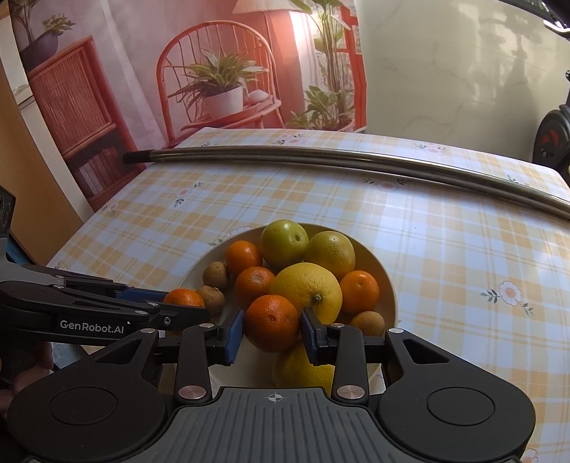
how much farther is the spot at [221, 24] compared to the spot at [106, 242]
by 26.7 centimeters
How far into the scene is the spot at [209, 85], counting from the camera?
It's about 72.9 centimeters away.
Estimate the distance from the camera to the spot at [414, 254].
Somewhere near 26.1 centimeters.
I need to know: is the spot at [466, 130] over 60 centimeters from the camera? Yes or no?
yes
